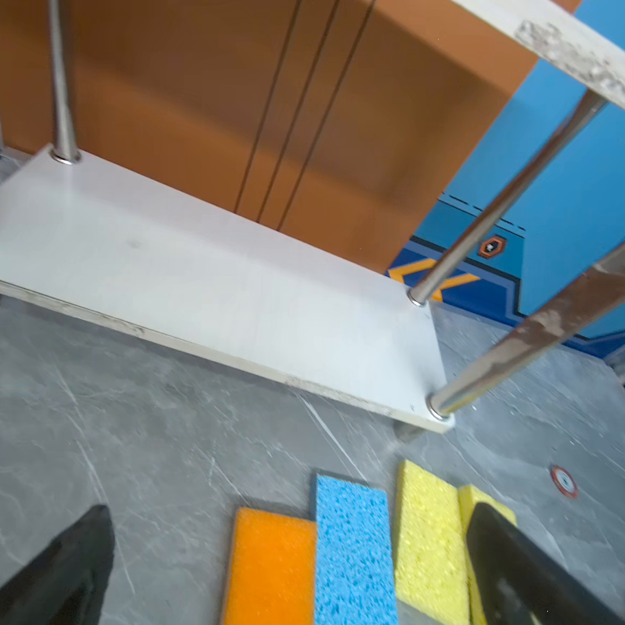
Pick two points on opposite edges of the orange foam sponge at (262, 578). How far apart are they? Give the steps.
Actual size: about 6.8 cm
Edge pixels: (228, 577), (313, 580)
Apparent size = sqrt((313 - 228)^2 + (580 - 577)^2) = 85 px
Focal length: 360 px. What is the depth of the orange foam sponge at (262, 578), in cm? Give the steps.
Distance from the camera = focal length * actual size / apparent size = 360 * 6.8 / 85 = 28.8 cm
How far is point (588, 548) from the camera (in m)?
0.44
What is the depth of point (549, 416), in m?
0.57
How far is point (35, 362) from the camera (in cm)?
32.8
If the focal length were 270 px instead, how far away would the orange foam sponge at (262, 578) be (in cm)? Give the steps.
Distance from the camera = focal length * actual size / apparent size = 270 * 6.8 / 85 = 21.6 cm
